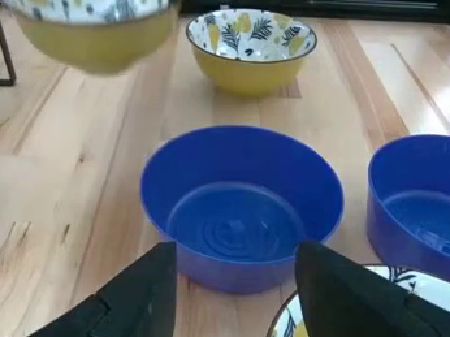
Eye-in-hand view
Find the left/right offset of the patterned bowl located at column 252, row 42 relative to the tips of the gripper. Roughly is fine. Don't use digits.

right by four centimetres

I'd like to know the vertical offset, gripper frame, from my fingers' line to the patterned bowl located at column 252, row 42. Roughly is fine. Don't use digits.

up by five centimetres

